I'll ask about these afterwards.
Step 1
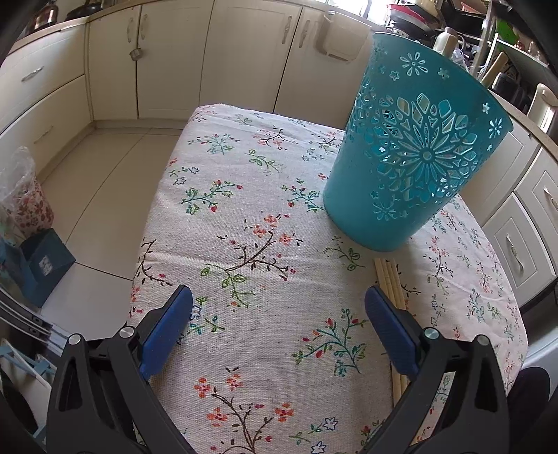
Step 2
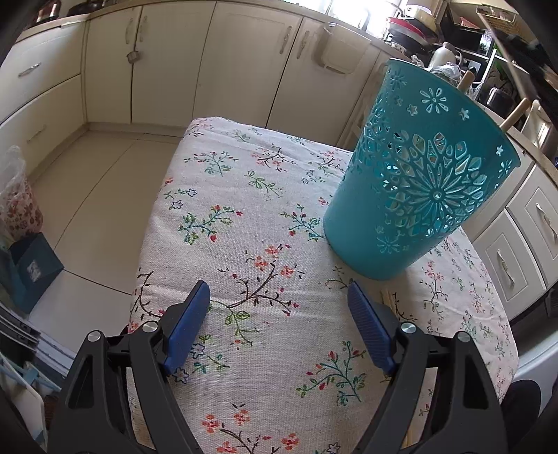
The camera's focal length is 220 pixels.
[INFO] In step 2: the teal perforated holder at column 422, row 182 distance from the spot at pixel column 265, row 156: 18.4 cm
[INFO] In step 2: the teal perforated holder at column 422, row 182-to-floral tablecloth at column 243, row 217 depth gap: 7.3 cm
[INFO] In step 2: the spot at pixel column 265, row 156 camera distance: 24.7 cm
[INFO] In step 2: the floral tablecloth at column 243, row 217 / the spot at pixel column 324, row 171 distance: 14.3 cm
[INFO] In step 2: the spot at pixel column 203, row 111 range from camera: 87.1 cm
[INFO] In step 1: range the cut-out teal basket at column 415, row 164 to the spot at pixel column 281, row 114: 96.5 cm
